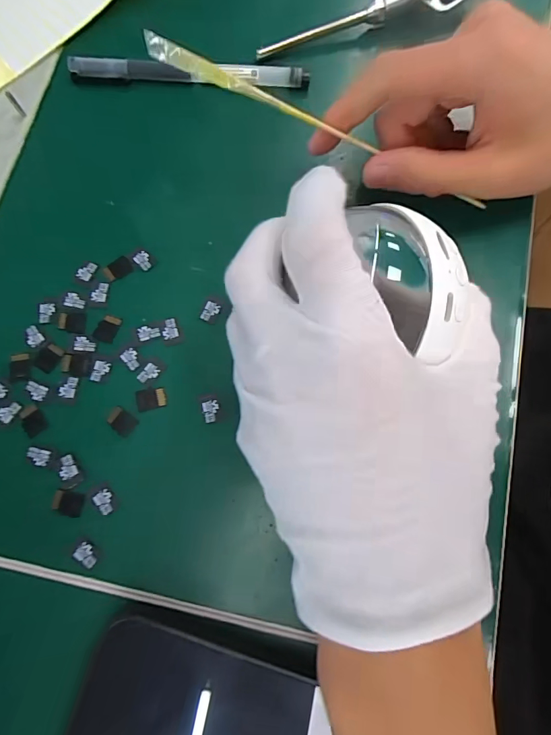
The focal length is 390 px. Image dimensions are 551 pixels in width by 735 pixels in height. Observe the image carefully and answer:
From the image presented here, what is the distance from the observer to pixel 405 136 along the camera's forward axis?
0.206m

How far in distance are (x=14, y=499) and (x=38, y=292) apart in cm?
10.8

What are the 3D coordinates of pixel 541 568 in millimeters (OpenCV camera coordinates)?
(264, 200, 389)

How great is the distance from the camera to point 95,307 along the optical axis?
0.697ft

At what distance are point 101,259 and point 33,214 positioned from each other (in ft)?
0.165

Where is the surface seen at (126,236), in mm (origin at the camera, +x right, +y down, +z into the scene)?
(-84, -74, 221)

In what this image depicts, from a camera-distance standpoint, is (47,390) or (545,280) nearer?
(47,390)

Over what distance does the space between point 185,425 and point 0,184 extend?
0.602 ft

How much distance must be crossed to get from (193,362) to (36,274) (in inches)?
4.04

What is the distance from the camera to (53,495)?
0.626ft

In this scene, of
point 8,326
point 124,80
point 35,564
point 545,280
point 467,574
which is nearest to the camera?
point 467,574

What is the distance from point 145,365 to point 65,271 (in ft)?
0.237

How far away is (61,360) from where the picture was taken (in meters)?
0.206

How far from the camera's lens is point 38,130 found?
240 mm

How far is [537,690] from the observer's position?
1.044 feet

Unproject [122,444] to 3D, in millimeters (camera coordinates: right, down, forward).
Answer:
(-77, 38, 197)

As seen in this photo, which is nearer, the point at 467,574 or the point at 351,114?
the point at 467,574

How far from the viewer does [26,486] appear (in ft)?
0.627

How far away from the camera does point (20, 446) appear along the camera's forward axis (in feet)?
0.644

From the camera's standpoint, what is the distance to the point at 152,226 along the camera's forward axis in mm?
221

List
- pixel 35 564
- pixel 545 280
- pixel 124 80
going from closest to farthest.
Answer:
pixel 35 564 < pixel 124 80 < pixel 545 280
